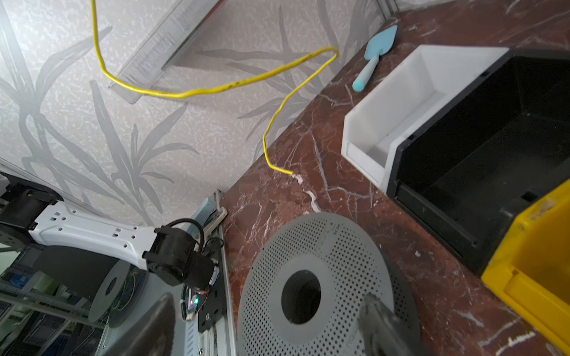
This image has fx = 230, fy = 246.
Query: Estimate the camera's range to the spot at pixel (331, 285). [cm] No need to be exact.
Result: The depth is 25 centimeters.
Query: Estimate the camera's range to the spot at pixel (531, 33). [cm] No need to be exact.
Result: The depth is 34 centimeters.
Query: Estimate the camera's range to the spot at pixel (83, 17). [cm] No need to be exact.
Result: The depth is 48 centimeters.
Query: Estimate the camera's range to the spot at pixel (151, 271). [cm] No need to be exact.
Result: The depth is 41 centimeters.
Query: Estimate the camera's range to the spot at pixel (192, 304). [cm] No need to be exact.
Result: The depth is 48 centimeters.
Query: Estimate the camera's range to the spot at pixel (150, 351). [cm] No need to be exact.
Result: The depth is 7 centimeters.
